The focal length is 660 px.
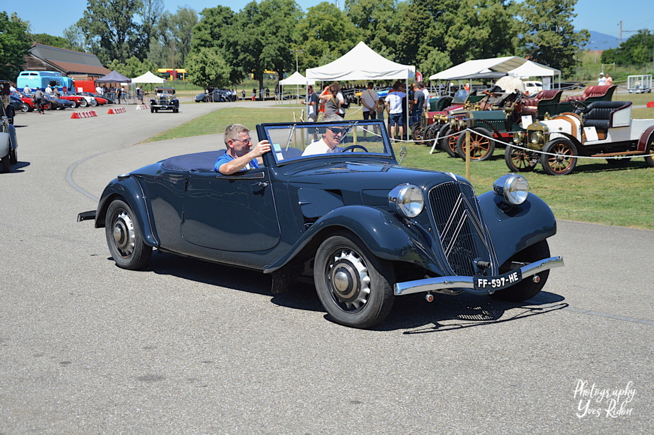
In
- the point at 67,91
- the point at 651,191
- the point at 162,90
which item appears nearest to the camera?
the point at 651,191

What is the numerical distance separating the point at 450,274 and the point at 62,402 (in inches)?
103

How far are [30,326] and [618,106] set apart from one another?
1343 cm

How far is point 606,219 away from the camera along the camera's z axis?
934 cm

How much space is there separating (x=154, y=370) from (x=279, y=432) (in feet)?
3.79

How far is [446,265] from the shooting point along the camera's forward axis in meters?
4.67

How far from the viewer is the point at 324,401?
3.48 metres

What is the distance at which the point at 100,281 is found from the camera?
611cm

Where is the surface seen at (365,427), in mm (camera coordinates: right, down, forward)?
(181, 1002, 3166)

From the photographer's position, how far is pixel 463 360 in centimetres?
405

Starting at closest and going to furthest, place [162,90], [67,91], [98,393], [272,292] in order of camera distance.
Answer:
[98,393] < [272,292] < [162,90] < [67,91]

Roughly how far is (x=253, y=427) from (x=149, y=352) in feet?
4.40

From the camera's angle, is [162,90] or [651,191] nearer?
[651,191]

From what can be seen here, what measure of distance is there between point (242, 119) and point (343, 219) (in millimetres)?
33865

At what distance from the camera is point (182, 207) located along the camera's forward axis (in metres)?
6.00

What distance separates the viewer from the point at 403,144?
2148 cm

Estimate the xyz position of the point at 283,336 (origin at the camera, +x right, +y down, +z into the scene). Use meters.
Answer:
(-0.30, 0.82, 4.56)

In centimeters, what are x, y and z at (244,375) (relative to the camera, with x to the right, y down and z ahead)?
(-48, 92, 386)

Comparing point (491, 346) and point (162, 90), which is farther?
point (162, 90)

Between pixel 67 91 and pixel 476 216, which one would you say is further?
pixel 67 91

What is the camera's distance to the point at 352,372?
12.8ft

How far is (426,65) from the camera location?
7981 cm

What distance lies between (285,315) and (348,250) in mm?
779
